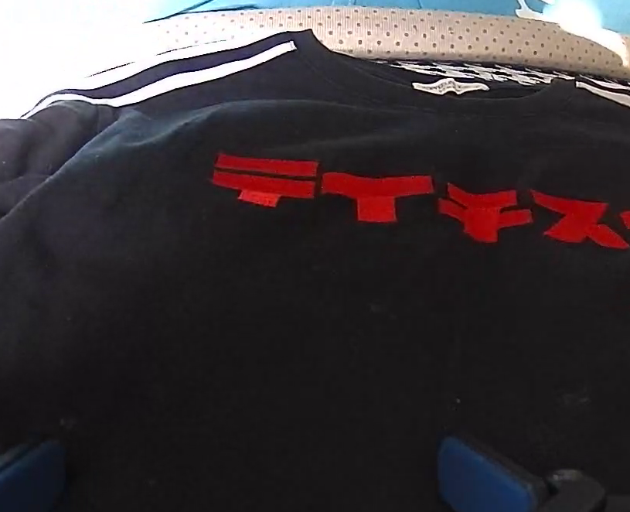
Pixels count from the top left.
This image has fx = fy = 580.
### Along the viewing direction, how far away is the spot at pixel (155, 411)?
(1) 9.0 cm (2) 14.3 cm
2

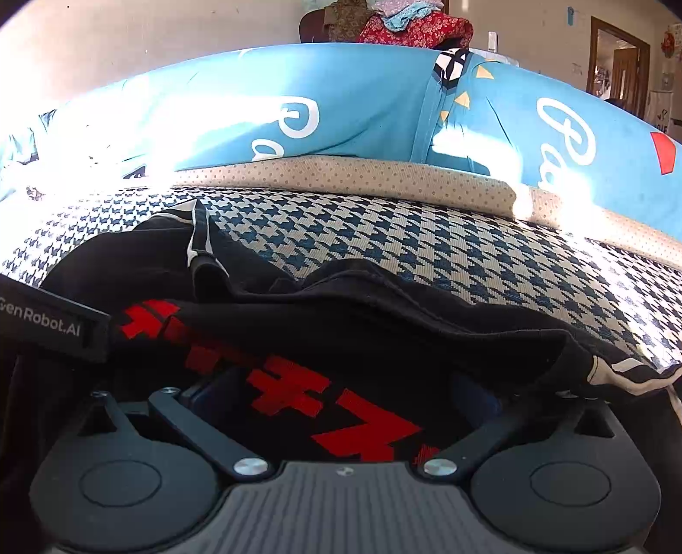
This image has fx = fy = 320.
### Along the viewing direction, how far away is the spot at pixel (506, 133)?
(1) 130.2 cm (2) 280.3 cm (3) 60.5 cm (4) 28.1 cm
4

